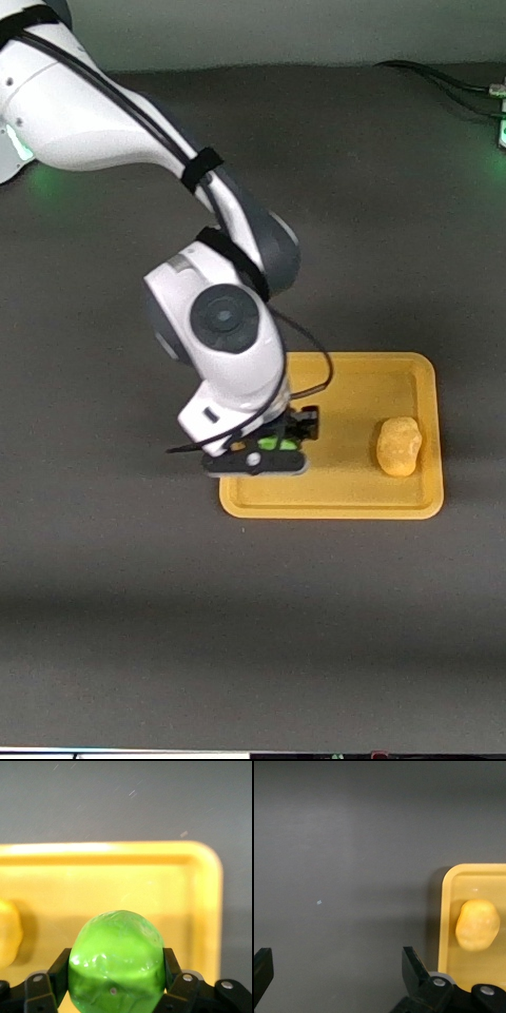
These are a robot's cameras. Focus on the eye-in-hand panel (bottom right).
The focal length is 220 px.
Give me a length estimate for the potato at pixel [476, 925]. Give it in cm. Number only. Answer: 9.4
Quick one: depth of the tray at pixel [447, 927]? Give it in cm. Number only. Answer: 39.5
